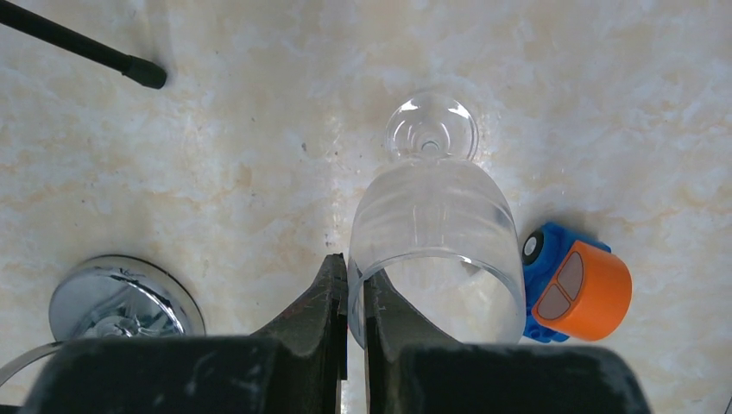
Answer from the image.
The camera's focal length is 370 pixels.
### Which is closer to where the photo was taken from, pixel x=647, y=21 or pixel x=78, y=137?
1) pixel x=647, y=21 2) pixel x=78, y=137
1

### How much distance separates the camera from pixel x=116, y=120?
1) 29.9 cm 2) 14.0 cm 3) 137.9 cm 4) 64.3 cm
1

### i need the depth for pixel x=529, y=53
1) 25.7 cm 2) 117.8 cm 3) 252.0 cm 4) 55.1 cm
1

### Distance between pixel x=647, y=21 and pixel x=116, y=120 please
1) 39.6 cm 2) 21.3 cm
1

